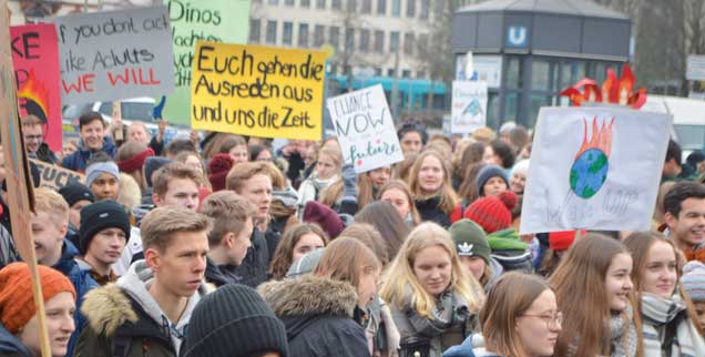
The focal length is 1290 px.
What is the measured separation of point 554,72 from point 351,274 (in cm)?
2759

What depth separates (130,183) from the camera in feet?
30.1

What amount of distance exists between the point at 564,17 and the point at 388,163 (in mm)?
22181

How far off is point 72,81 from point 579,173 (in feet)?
16.0

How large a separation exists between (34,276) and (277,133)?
8.38 meters

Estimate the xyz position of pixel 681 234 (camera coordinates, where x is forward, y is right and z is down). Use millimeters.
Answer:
(8008, 2046, 348)

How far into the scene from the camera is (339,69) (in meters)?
78.3

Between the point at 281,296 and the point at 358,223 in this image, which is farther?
the point at 358,223

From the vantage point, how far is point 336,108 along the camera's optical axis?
41.8 ft

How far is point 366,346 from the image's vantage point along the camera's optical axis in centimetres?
512

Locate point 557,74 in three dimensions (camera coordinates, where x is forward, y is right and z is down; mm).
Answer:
(32531, 5171, -2620)

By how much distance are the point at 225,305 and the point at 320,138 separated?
7793 mm

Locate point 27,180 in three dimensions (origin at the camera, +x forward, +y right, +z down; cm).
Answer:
(325, -82, 0)

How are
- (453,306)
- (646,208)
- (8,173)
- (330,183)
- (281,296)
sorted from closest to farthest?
(8,173) → (281,296) → (453,306) → (646,208) → (330,183)

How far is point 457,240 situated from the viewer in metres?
7.32

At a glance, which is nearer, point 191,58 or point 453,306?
point 453,306

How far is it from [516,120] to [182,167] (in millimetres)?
24970

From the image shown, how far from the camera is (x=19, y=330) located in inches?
191

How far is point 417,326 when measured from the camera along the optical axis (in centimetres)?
647

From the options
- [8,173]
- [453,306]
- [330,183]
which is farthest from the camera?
[330,183]

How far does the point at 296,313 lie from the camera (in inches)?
200

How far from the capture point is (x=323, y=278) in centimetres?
524
